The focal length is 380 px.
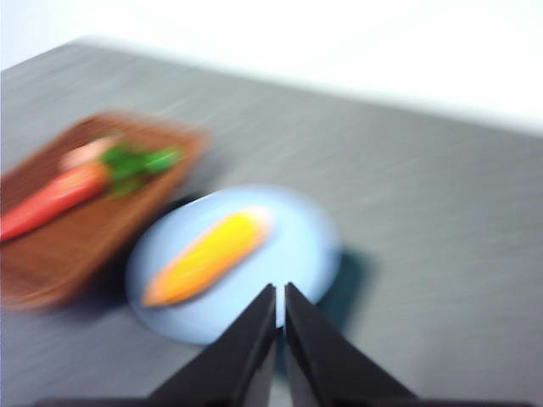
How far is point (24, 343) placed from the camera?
1.187ft

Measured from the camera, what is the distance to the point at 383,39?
0.656 m

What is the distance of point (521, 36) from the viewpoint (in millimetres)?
570

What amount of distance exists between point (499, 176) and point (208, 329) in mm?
463

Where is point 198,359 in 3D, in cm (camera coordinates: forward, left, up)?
(7.7, 1.6, -3.1)

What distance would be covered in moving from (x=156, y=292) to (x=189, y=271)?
3.7 cm

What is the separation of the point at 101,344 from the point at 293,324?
337 millimetres

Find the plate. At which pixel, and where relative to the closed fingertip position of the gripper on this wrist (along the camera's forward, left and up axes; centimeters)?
(301,255), offset (30.5, -2.5, -3.0)

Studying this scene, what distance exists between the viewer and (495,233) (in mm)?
476

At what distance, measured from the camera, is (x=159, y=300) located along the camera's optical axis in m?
0.366

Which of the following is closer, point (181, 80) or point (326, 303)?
point (326, 303)

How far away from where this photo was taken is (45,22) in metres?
0.915

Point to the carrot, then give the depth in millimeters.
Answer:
(51, 199), 448 millimeters

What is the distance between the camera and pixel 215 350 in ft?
0.262

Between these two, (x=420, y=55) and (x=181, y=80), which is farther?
(x=181, y=80)

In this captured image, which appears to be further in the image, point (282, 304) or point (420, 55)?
point (420, 55)

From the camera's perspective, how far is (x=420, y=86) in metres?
0.682

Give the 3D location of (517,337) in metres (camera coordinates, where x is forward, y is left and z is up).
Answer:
(0.372, -0.232, -0.131)

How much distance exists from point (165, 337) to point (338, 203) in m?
0.275
